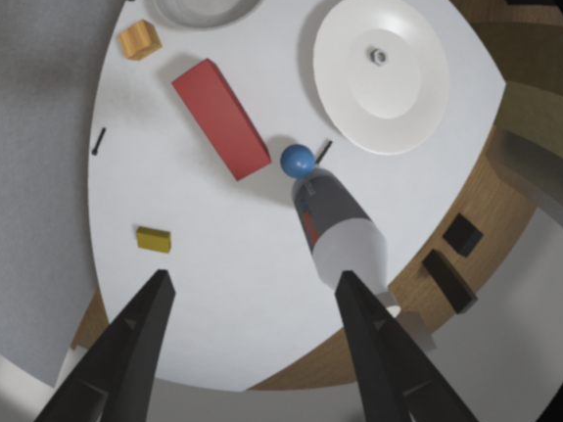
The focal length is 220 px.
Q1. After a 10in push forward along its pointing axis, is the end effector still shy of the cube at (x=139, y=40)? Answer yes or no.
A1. No

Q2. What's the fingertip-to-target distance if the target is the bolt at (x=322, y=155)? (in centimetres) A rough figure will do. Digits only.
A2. 20

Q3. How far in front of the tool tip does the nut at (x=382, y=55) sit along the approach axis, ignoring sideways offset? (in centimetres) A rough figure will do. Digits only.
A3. 18

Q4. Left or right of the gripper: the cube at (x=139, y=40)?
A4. left

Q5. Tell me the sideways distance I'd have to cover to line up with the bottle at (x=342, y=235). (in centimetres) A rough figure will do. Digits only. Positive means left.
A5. -7

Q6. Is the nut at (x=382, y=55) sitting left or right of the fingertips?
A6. right

